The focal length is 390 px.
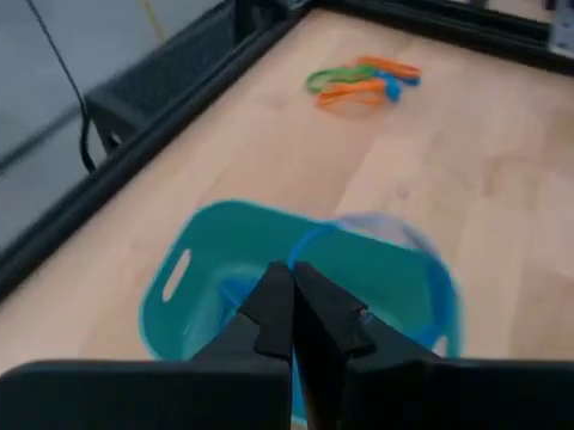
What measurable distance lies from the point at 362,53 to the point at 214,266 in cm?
33.4

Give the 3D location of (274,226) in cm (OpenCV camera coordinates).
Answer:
(-0.8, 0.7, 23.6)

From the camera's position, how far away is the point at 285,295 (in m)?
0.08

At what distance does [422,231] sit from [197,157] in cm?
19.6

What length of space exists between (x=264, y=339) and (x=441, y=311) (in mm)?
178

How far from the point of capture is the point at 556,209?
33.4 cm

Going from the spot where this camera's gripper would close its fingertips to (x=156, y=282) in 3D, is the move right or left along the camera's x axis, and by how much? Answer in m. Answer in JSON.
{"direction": "left", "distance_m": 0.069}

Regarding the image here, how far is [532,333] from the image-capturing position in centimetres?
26.4

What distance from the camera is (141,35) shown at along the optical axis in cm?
207.8

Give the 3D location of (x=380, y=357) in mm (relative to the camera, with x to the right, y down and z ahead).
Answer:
(14, 21, 59)

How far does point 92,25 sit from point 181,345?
8.059 feet

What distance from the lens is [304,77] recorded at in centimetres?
42.5

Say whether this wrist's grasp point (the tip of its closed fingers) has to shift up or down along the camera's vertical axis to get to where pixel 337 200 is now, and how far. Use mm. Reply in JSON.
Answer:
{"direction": "up", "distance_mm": 32}

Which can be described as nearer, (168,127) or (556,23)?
(168,127)

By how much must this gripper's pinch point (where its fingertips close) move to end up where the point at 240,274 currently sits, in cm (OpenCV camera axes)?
(-3.2, 2.0, 15.2)

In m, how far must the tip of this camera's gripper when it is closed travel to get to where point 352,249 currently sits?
0.13

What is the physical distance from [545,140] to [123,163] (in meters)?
0.39

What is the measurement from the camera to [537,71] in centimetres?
46.3

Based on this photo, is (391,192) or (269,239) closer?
(269,239)

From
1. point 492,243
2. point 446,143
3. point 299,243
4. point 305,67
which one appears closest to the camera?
point 299,243

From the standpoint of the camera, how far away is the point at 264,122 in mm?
374

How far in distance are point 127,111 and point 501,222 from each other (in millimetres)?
709

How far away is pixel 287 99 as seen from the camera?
398 mm

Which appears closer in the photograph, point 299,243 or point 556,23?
point 299,243

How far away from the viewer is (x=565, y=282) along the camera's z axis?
291 millimetres

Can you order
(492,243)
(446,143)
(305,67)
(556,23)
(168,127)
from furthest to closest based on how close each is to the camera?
1. (556,23)
2. (305,67)
3. (446,143)
4. (168,127)
5. (492,243)

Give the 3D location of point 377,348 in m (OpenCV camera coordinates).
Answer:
(0.014, 0.021, 0.062)
